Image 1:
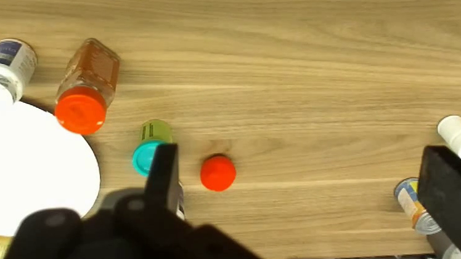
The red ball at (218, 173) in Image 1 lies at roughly 55 centimeters from the camera.
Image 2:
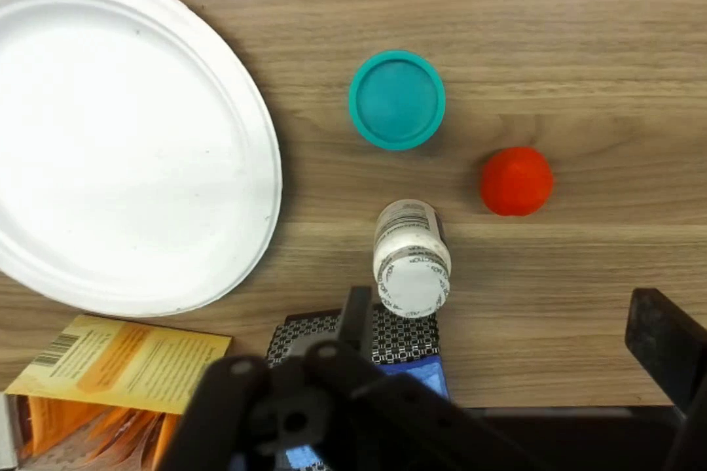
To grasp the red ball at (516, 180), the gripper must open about 4 centimeters.
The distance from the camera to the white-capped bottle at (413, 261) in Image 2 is 25 centimeters.
